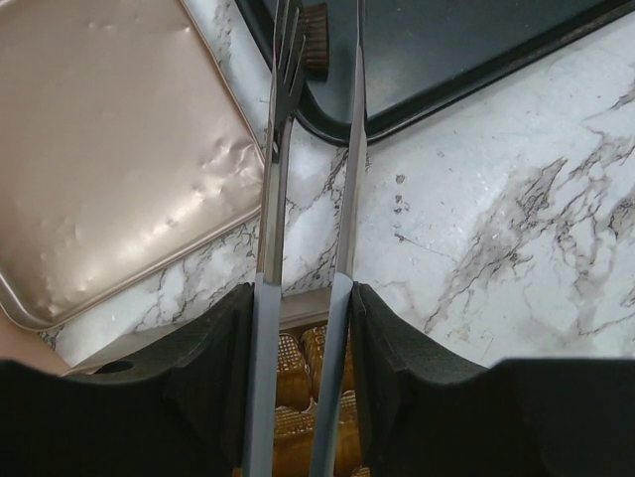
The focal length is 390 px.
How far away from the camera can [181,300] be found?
0.810 ft

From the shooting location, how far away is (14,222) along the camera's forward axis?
0.788 ft

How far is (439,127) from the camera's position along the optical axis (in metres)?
0.23

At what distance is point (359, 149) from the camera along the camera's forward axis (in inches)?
5.64

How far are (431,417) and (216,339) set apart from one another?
0.06 meters

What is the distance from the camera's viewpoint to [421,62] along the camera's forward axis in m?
0.23

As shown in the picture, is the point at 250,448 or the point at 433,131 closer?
the point at 250,448

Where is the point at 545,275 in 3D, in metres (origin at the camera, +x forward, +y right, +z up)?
(0.243, 0.141, -0.020)

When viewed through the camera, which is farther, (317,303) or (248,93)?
(248,93)

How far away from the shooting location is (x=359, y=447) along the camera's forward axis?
0.21 m

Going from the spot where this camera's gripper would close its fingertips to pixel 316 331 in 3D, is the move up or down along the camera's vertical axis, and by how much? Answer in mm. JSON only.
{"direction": "down", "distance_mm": 26}

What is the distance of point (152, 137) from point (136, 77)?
3.7 centimetres

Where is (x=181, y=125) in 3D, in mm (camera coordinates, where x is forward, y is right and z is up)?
(233, -84, 71)

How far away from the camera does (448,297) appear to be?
0.24m

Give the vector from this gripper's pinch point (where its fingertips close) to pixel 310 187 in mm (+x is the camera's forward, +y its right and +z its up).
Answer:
(90, 0, 53)

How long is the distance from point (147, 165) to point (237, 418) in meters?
0.18

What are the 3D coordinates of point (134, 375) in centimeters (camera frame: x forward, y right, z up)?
(6.5, -3.1, -2.2)

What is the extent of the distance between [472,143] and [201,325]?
20.1 cm

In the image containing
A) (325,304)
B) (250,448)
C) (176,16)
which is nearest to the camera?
(250,448)

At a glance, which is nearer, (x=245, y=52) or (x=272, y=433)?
(x=272, y=433)

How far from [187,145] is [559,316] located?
255 millimetres

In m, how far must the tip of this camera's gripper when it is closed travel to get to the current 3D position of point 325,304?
0.06

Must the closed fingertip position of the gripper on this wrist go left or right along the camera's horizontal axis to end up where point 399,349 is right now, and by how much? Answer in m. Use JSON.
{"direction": "right", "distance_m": 0.024}

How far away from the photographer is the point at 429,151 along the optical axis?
0.24 metres

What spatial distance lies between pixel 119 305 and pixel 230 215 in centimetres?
9.4

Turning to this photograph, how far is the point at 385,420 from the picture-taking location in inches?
2.96

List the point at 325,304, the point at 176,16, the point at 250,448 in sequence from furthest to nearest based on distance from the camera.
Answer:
the point at 176,16 → the point at 325,304 → the point at 250,448
